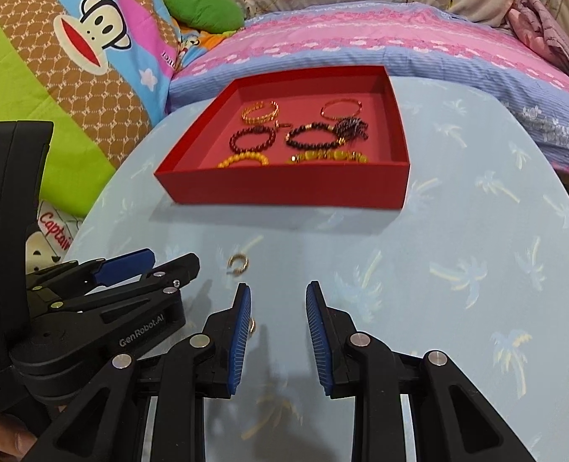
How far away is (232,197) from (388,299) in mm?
167

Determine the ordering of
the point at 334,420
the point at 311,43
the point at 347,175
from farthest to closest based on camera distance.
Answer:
the point at 311,43 > the point at 347,175 > the point at 334,420

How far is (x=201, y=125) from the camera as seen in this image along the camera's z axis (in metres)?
0.309

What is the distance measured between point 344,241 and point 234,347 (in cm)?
14.5

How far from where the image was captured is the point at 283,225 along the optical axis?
9.03 inches

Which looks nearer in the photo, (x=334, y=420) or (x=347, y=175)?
(x=334, y=420)

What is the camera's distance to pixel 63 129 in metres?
0.291

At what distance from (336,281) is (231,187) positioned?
0.126 m

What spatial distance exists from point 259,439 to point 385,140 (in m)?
0.306

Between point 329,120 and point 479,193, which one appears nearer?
point 479,193

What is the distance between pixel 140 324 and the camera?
0.290 feet

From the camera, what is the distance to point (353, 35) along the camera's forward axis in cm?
49.4

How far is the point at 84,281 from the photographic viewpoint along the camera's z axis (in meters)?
0.139

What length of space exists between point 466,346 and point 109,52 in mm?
676

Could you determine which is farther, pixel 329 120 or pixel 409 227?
pixel 329 120

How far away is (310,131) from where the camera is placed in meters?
0.307

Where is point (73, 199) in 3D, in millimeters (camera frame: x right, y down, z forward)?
(-351, -51, 327)

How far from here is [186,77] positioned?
51.0cm

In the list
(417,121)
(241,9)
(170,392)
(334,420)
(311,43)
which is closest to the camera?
(170,392)

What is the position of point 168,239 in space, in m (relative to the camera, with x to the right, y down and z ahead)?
(-0.121, 0.009, 0.253)

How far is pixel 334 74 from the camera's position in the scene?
33.4cm

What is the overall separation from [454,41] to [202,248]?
754mm

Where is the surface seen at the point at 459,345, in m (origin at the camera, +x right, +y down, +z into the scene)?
(0.120, 0.078, 0.135)
